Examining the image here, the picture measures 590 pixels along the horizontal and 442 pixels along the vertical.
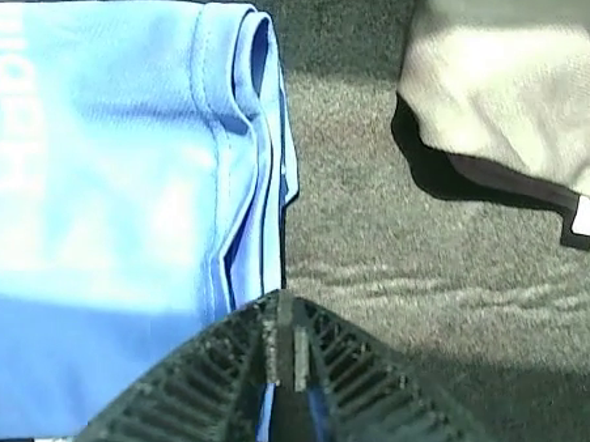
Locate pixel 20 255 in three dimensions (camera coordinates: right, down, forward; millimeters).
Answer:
(-98, 12, 220)

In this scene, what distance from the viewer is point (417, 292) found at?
0.233 m

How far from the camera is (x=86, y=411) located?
0.720 feet

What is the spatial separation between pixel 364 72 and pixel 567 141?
81mm

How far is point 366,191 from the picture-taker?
23.3 cm

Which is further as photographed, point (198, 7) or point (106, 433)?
point (198, 7)

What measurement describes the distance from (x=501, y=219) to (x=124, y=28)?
16.1cm

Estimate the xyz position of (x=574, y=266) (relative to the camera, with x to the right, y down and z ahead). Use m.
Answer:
(0.113, 0.018, 0.233)

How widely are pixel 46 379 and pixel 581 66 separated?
0.724 feet

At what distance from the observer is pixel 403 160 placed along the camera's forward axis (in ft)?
0.764

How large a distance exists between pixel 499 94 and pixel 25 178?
0.171m

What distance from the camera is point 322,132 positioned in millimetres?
233

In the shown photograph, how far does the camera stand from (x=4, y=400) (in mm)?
221

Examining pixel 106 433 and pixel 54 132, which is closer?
pixel 106 433

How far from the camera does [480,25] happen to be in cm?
20.3

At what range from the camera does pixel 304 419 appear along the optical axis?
0.769ft

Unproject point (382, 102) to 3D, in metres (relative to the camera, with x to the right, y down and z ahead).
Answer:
(0.035, -0.047, 0.233)

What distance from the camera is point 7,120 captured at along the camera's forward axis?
0.222 meters

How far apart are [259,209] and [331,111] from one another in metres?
0.051

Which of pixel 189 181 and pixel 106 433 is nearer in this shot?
pixel 106 433

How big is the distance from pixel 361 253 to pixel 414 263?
0.021 meters
